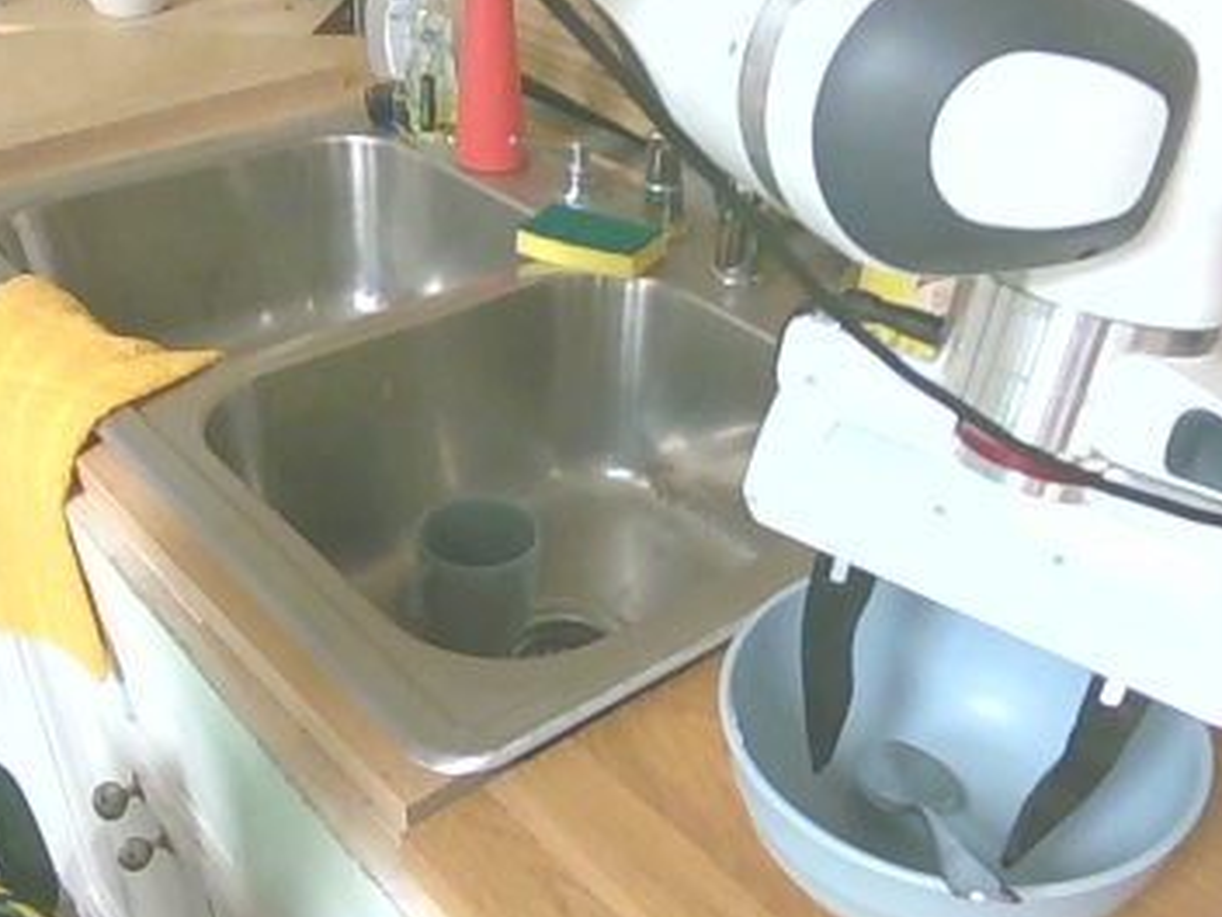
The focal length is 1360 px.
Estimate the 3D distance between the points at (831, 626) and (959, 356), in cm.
13.1
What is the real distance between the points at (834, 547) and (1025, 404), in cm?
10.6
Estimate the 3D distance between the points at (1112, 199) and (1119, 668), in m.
0.168
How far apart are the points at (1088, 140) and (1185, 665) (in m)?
0.184
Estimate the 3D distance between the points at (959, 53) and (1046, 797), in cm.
27.8
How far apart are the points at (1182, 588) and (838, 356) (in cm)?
14.0
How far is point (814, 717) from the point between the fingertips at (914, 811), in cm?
5.5
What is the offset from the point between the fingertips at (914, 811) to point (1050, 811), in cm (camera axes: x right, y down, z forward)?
3.8, -0.9, -4.7
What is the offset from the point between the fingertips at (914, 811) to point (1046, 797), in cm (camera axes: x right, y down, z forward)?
3.7, -1.5, -4.8
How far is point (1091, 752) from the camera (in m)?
0.483
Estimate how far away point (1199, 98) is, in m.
0.378
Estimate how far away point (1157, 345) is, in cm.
41.2
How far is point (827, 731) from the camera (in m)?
0.547
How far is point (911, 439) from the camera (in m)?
0.482
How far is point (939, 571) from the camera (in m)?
0.490
